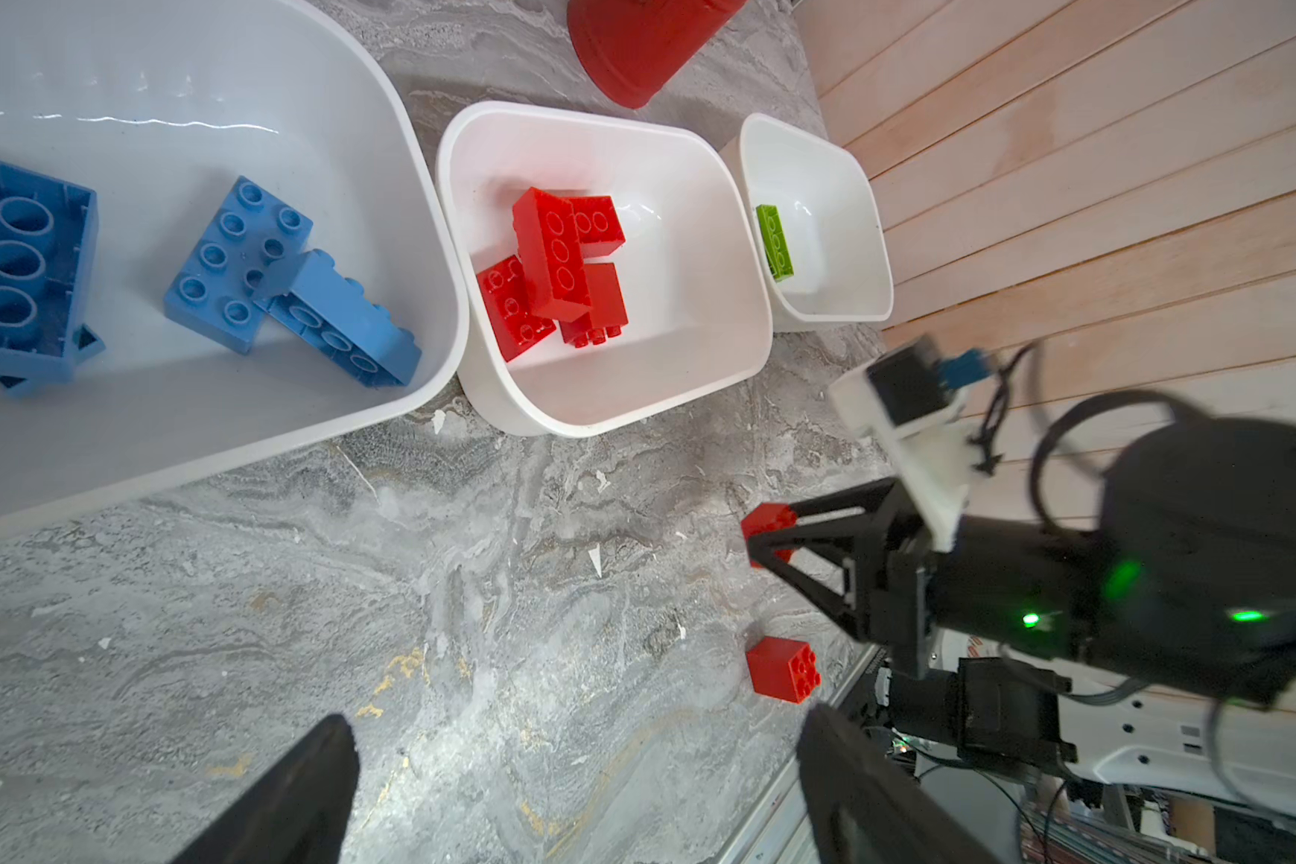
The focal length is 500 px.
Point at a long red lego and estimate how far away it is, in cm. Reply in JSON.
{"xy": [549, 252], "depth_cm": 27.5}
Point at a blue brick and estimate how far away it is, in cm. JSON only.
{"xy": [256, 233], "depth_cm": 21.8}
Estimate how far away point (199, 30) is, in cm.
19.4
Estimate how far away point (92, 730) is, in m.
0.182
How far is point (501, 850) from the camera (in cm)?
26.2
